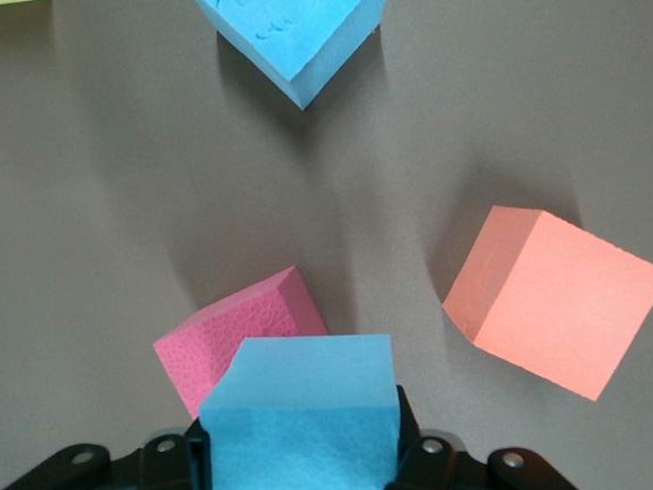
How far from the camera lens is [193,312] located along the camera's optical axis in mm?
244

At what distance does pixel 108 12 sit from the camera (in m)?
0.229

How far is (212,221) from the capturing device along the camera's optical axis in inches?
9.37

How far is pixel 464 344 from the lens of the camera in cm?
23.9

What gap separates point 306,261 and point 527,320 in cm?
11.4

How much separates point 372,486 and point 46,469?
0.082 m

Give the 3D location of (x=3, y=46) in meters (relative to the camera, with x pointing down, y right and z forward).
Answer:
(-0.103, -0.167, 0.233)

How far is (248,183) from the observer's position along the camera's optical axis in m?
0.235

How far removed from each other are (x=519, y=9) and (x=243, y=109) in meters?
0.149

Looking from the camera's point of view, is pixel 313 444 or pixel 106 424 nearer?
pixel 313 444

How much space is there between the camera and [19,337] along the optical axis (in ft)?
0.821

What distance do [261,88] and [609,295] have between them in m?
0.189

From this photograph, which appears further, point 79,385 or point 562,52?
point 79,385

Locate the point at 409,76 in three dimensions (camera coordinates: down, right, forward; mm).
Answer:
(-87, 43, 225)

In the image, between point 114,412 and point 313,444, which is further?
point 114,412

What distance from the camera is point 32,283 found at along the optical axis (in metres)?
0.247

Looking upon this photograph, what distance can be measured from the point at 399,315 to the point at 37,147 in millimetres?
215

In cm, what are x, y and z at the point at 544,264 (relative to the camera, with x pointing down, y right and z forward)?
(0.8, 8.8, 17.3)

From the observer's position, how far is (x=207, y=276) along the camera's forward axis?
24.2 cm

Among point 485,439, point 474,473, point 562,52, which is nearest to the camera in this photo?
point 474,473

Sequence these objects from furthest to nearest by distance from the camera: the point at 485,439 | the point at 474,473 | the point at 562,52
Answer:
the point at 485,439 > the point at 562,52 > the point at 474,473

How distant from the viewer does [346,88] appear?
22.7cm

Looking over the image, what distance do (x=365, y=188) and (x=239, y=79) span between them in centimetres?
8.6
